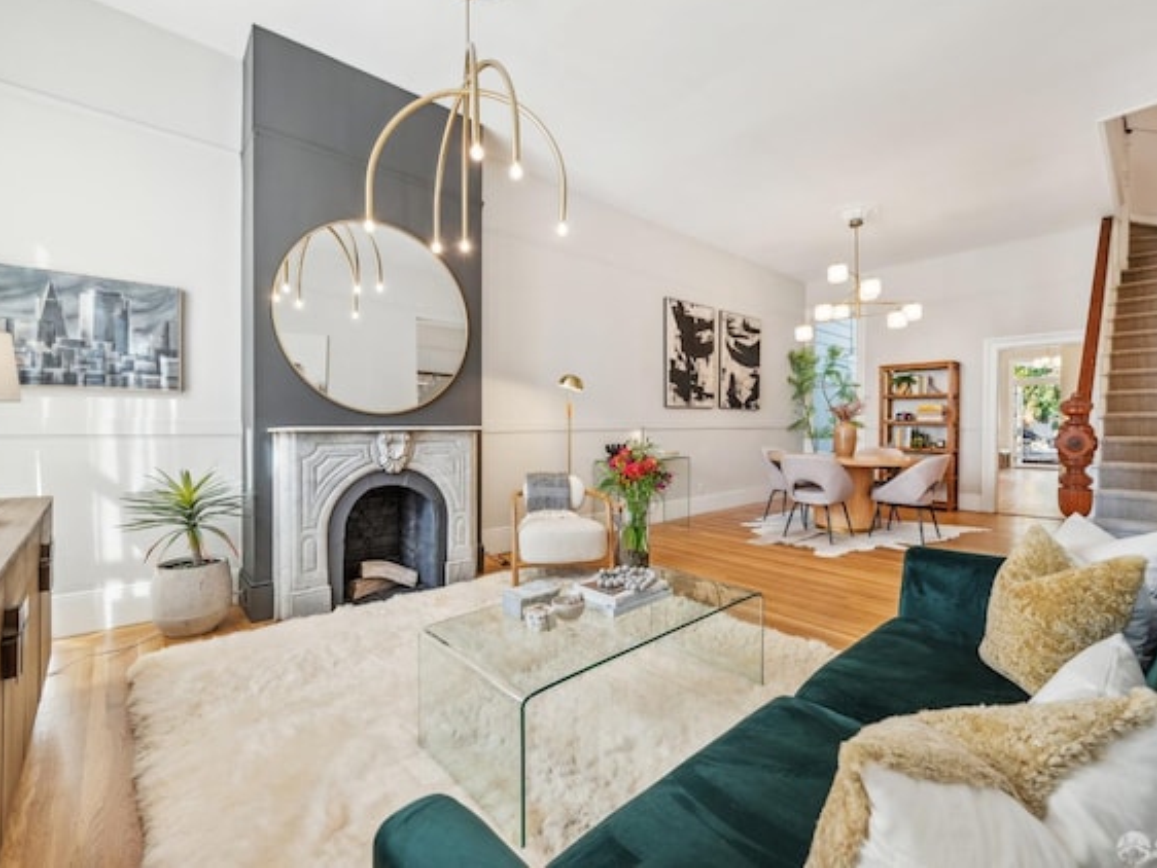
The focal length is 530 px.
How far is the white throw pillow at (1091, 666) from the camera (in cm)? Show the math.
Edge pixels: (1031, 698), (1139, 661)
Actual size ~ 17.7 cm
Size in pixels = sqrt((1139 - 1031)**2 + (698 - 661)**2) = 114 px
Depth = focal length * actual size / size in pixels = 530 * 17.7 / 114 = 82.3 cm
